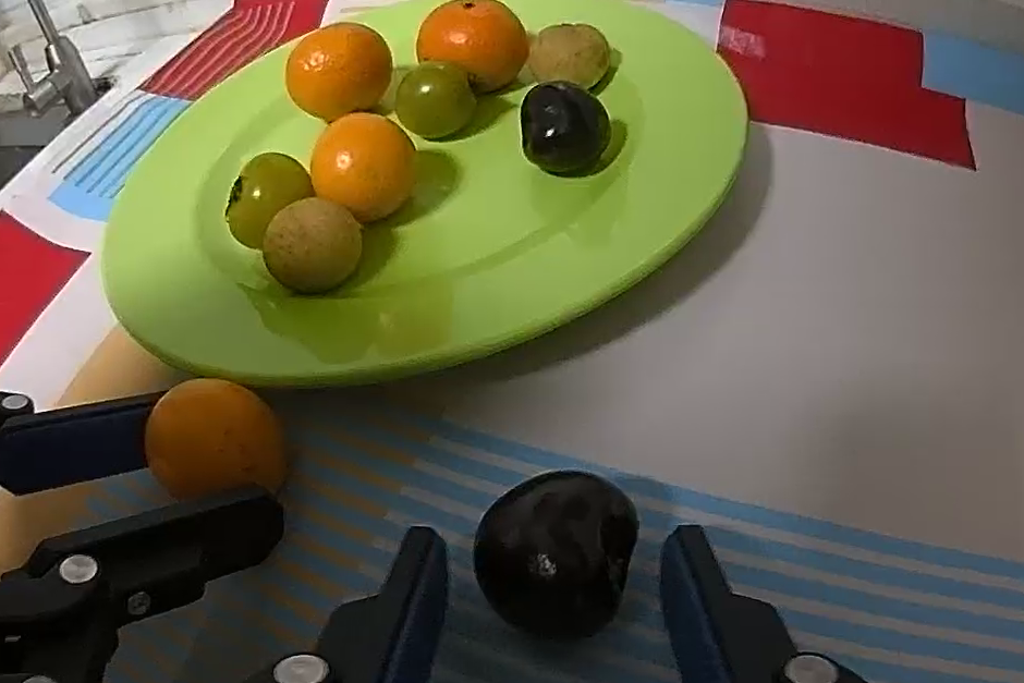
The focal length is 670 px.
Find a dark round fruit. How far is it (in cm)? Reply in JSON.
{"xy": [552, 546], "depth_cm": 10.5}
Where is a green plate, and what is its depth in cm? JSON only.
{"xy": [498, 251], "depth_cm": 17.6}
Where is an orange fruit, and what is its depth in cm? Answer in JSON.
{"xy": [340, 69], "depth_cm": 21.1}
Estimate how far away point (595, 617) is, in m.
0.10
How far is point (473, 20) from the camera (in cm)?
21.3
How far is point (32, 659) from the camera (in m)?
0.07
